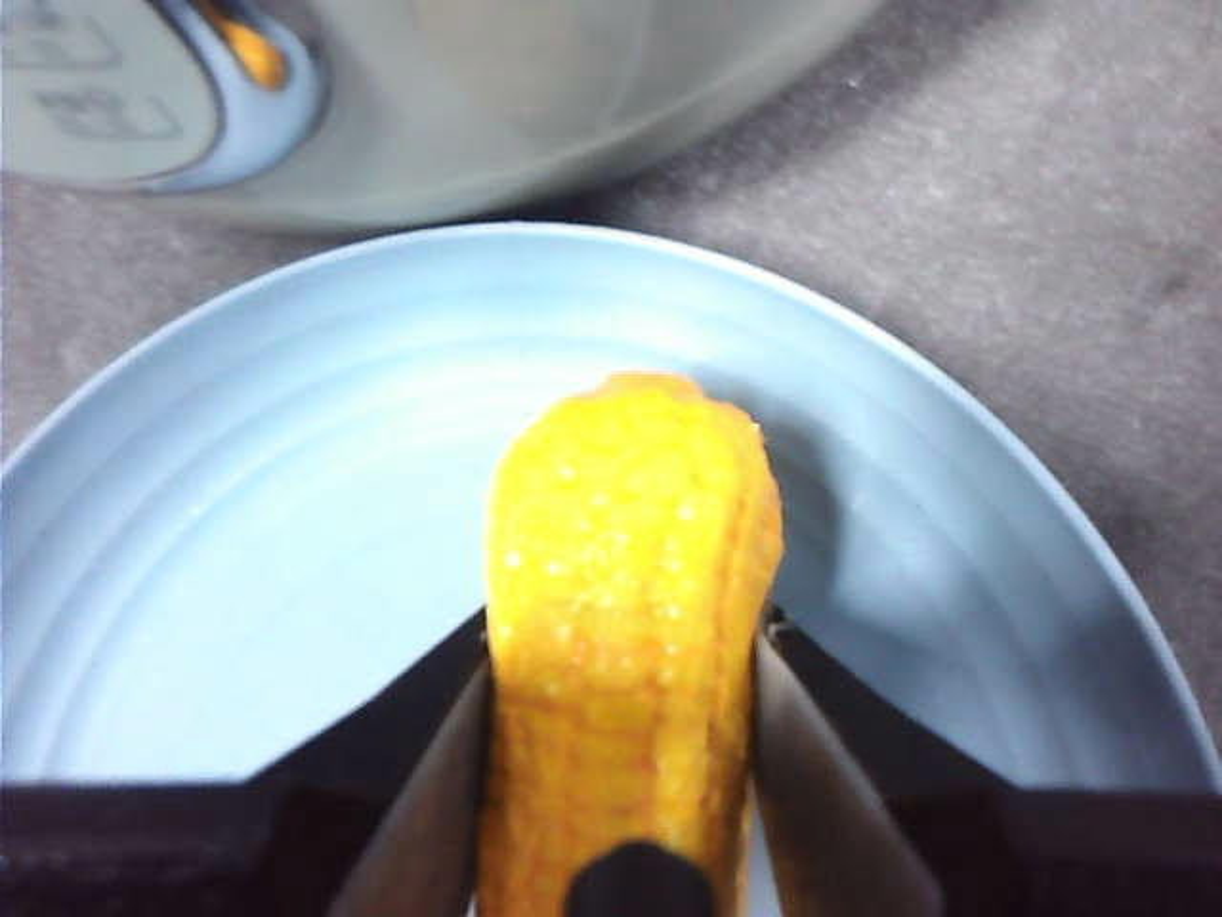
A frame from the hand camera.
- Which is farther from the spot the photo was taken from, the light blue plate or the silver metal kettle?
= light blue plate
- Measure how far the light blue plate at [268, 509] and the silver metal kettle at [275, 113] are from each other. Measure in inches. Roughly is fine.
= 3
